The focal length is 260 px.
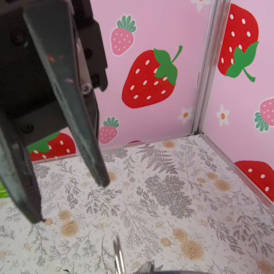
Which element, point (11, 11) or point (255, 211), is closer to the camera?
point (11, 11)

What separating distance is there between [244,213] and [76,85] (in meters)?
0.609

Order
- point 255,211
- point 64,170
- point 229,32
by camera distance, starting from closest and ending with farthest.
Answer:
point 255,211 < point 64,170 < point 229,32

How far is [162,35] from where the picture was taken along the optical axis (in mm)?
749

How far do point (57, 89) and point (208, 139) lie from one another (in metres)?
0.829

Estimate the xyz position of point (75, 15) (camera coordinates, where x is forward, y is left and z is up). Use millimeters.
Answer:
(147, 35, 63)

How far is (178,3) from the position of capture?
2.368ft

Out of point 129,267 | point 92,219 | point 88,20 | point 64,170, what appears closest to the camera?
point 88,20

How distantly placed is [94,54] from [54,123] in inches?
1.82

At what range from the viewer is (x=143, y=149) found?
0.803 m

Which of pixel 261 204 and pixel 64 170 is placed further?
pixel 64 170

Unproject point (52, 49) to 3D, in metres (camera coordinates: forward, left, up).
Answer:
(0.110, 0.036, 0.034)

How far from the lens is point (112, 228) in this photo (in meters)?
0.554

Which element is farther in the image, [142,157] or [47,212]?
[142,157]

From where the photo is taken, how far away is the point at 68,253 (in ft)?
1.632

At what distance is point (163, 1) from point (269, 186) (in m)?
0.535

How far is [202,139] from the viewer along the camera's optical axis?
865mm

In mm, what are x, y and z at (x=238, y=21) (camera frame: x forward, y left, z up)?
(724, -271, 290)

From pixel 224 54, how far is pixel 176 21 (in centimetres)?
17.3

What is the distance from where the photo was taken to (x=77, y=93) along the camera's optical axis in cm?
10.1

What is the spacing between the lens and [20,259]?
0.481 meters

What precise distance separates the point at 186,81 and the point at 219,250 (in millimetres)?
505

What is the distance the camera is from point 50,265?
18.71 inches
